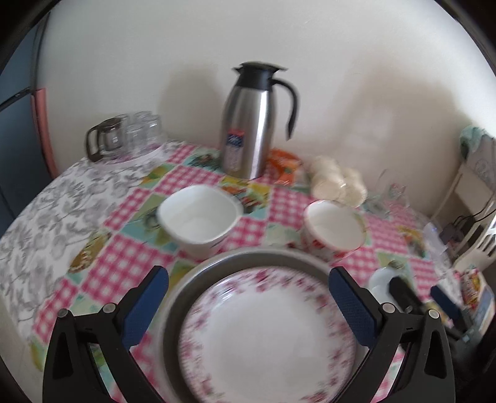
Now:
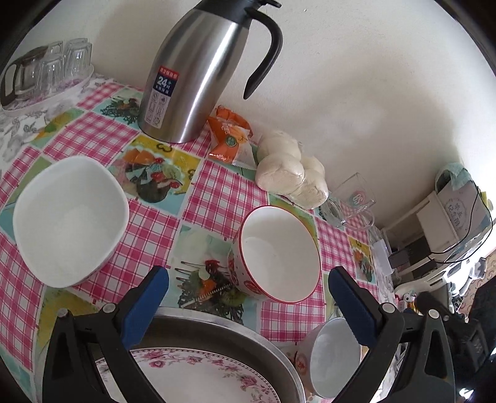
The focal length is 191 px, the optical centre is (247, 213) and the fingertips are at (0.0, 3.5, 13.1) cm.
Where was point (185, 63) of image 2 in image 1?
[243, 124]
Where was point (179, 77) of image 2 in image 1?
[244, 134]
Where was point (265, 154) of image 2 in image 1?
[313, 174]
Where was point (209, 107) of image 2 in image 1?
[266, 151]
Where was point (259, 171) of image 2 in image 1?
[312, 186]
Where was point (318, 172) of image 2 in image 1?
[354, 177]
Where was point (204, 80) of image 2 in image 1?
[258, 133]
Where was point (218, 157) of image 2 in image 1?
[282, 183]
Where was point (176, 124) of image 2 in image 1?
[248, 166]
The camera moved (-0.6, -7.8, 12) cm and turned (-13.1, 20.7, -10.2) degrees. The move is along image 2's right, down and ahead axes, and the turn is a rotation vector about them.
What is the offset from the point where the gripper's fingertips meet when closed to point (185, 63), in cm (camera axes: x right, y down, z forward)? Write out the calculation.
Same point in image 1: (243, 124)
Lens distortion: too large to triangulate
Depth by eye ≈ 18.0 cm
Right of the camera ≈ -8.0 cm
Down from the camera ≈ -19.5 cm
From the fingertips = (right, down, depth) - fingertips = (-8.0, -19.5, 18.0) - (0.0, 3.5, 13.1) = (-8.0, -23.0, 4.9) cm
Between the fingers? no
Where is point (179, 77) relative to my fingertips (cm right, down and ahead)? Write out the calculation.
Same point in image 1: (244, 134)
Lens distortion: too large to triangulate
Depth by eye ≈ 19.2 cm
Right of the camera ≈ -8.8 cm
Down from the camera ≈ -17.8 cm
From the fingertips = (right, down, depth) - fingertips = (-8.8, -17.8, 19.2) - (0.0, 3.5, 13.1) = (-8.8, -21.3, 6.1) cm
Between the fingers? no
